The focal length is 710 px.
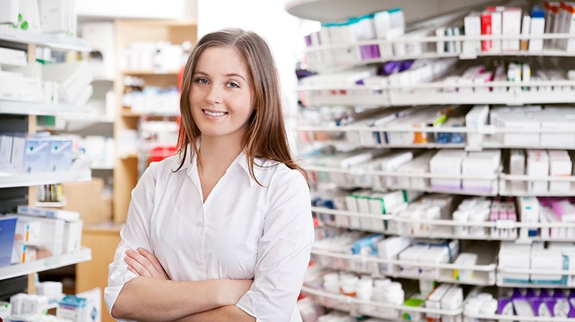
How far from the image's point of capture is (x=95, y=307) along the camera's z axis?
10.9ft

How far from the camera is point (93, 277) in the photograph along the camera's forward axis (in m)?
6.23

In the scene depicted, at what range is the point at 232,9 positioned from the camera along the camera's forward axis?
6043 mm

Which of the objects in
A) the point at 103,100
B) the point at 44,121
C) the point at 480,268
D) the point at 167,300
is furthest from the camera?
the point at 103,100

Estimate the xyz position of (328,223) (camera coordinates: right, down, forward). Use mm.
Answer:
(201, 303, 3439)

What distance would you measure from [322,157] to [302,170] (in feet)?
5.15

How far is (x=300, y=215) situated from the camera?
1.93 meters

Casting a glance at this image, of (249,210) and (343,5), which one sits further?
(343,5)

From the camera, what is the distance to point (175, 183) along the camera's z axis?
2035 mm

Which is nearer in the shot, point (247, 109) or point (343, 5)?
point (247, 109)

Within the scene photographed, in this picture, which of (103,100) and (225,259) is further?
(103,100)

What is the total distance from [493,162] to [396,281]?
0.93 meters

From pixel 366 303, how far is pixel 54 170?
1.55m

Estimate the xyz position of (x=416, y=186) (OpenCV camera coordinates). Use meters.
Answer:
(0.58, 0.11, 3.17)

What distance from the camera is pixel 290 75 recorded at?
593 centimetres

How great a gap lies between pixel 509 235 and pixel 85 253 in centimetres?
197

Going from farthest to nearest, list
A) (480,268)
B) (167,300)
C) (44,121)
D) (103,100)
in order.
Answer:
(103,100), (44,121), (480,268), (167,300)

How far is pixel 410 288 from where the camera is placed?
3.50 m

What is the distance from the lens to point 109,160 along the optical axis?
6.96 meters

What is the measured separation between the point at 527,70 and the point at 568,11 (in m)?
0.29

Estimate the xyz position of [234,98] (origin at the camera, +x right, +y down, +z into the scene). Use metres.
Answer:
(-0.14, -0.17, 1.88)

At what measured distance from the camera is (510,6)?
11.1 feet

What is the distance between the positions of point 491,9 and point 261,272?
1839 millimetres
